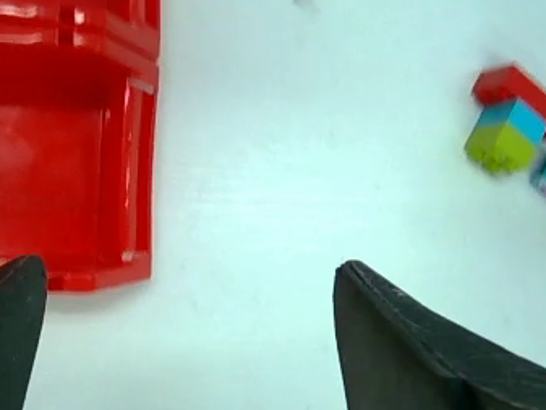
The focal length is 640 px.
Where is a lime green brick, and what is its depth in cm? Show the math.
Pixel: (496, 148)
Edge pixels: (474, 129), (526, 167)
Size in pixels = √((526 − 474)² + (167 − 129)²) = 64 px
Physical size ≈ 4.3 cm
Distance from the camera = focal length × physical size ÷ size in pixels = 640 × 4.3 ÷ 64 = 43.0 cm
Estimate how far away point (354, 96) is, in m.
0.419
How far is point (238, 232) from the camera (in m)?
0.391
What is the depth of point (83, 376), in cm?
35.9
